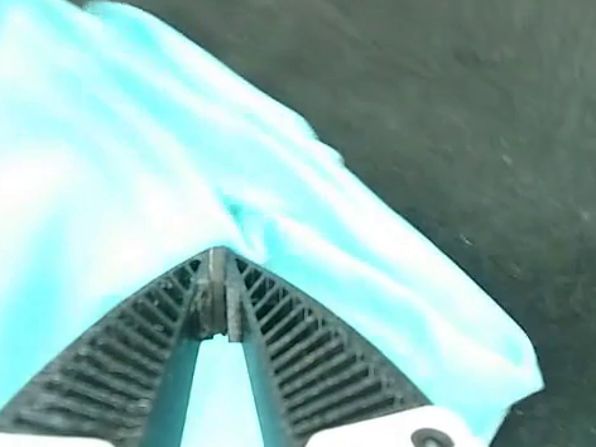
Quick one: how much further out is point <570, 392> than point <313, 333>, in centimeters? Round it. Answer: 5
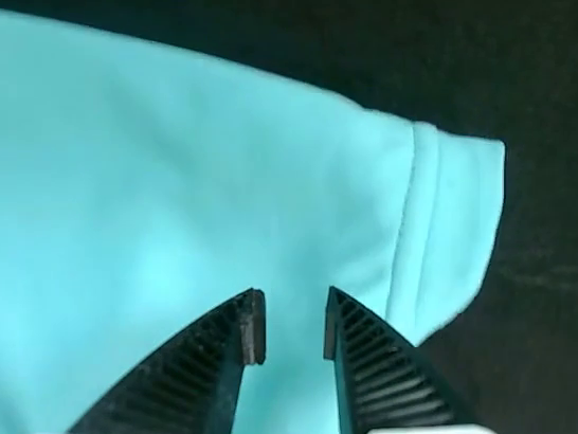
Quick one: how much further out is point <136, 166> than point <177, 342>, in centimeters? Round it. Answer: 5
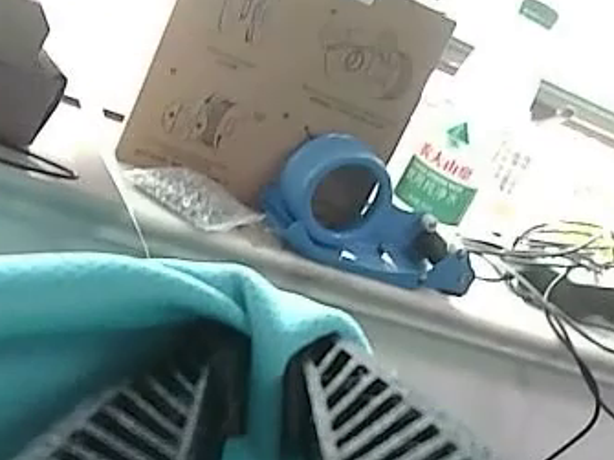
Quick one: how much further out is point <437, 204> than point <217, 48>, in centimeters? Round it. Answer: 11
